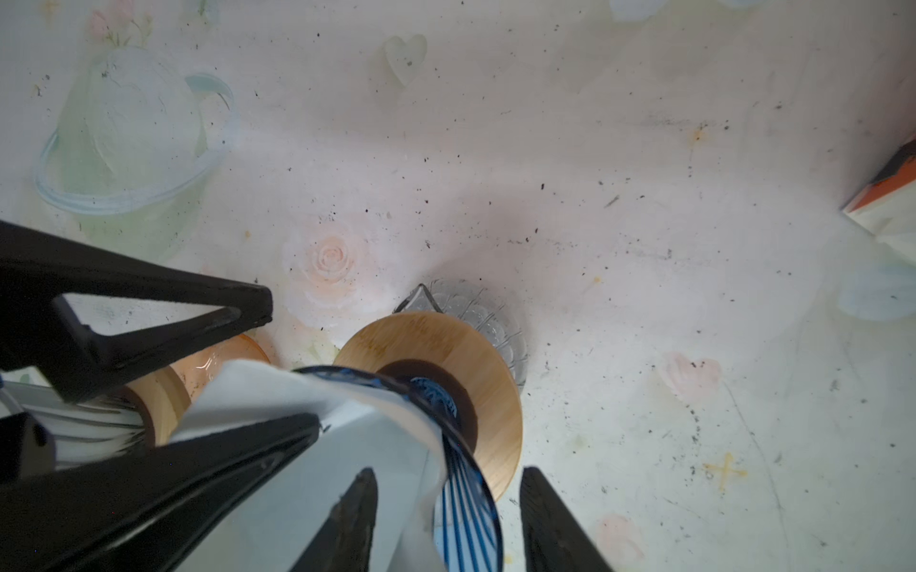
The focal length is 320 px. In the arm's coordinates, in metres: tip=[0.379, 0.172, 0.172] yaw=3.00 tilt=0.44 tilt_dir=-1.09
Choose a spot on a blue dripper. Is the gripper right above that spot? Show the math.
Blue dripper: at (469, 525)
Where the gripper would land: (475, 408)
Error right in the image ≈ 0.006 m
Error up in the image ≈ -0.013 m
Image right, in the arm's axes = (cos(yaw), sin(yaw)) = (cos(3.00), sin(3.00)) = (-0.990, 0.141)
Image up, in the arm's axes = (-sin(yaw), cos(yaw)) = (-0.141, -0.990)
Move = error right × image right + error up × image up = 0.006 × (-0.990, 0.141) + (-0.013) × (-0.141, -0.990) = (-0.004, 0.014) m
New position = tip + move = (0.379, 0.172) + (-0.004, 0.014) = (0.375, 0.186) m
Length of the move = √((-0.004)² + 0.014²) = 0.015 m
Lined up (within 0.02 m)? 0.015 < 0.02, so yes
